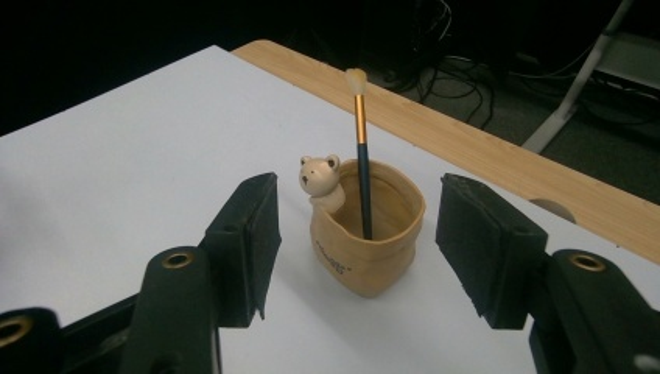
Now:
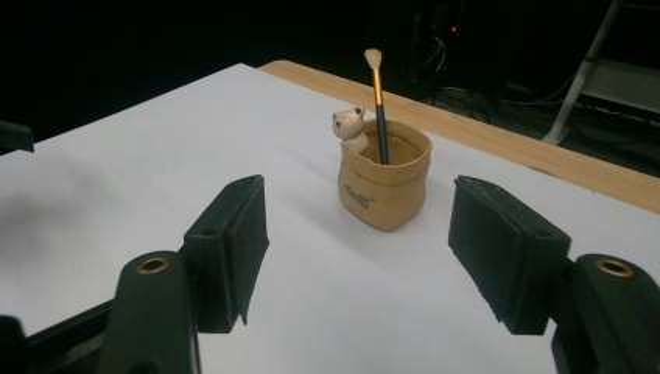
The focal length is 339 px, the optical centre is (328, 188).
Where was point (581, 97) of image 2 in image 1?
[594, 73]
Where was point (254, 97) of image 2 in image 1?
[226, 93]
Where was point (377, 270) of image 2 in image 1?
[352, 354]
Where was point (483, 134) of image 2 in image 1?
[488, 150]
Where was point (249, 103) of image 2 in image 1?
[220, 102]
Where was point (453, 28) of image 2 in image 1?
out of view
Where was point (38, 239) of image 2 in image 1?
out of view
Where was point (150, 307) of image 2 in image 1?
on the gripper
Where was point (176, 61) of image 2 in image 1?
[148, 33]
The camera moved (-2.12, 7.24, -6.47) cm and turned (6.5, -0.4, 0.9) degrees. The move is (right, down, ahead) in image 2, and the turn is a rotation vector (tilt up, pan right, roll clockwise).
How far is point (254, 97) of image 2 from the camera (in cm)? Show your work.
In image 1: (226, 93)
Lens distortion: small
Corrected for the turn = (226, 93) rotated by (-6.5, 0.4, -0.9) degrees = (230, 135)
Parallax in y = 135 − 97 = 38 px
Pixels from centre = 135 − 188 = -53 px
Depth = (focal length × move down − pixels from centre × move ahead) ÷ parallax = (339 × 7.24 − (-53) × (-6.47)) ÷ 38 = (2454.36 − 342.91) ÷ 38 = 2111.45 ÷ 38 = 55.6 cm
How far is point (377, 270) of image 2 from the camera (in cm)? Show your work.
In image 1: (352, 354)
Lens distortion: small
Corrected for the turn = (352, 354) rotated by (-6.5, 0.4, -0.9) degrees = (359, 404)
Parallax in y = 404 − 270 = 134 px
Pixels from centre = 404 − 188 = 216 px
Depth = (focal length × move down − pixels from centre × move ahead) ÷ parallax = (339 × 7.24 − 216 × (-6.47)) ÷ 134 = (2454.36 − (-1397.52)) ÷ 134 = 3851.88 ÷ 134 = 28.7 cm
